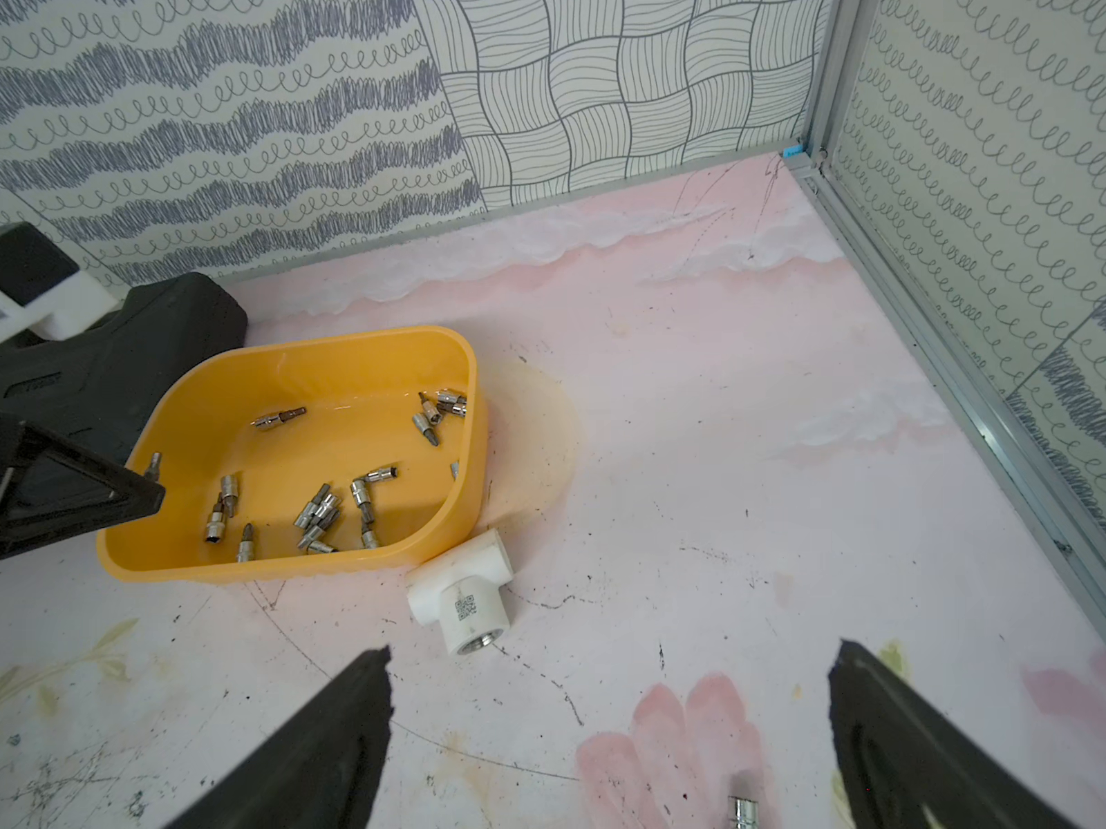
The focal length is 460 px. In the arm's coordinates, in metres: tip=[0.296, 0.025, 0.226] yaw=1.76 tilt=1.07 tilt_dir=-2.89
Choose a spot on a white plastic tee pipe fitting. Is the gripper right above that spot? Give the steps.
White plastic tee pipe fitting: pixel (456, 582)
Where the gripper would land: (647, 721)
Offset right in the image: about -0.112 m
Offset up in the image: about 0.065 m
Image right, in the arm's axes = (cos(yaw), sin(yaw)) = (cos(1.76), sin(1.76)) = (-0.188, 0.982)
Image up, in the arm's axes = (-sin(yaw), cos(yaw)) = (-0.982, -0.188)
Move = offset right * image right + offset up * image up = -0.112 * (-0.188, 0.982) + 0.065 * (-0.982, -0.188) = (-0.043, -0.122) m
New position = tip + move = (0.296, 0.025) + (-0.043, -0.122) = (0.253, -0.097) m
Length of the move = sqrt((-0.043)^2 + (-0.122)^2) = 0.129 m
Lined up (within 0.02 m)? 0.129 >= 0.02, so no
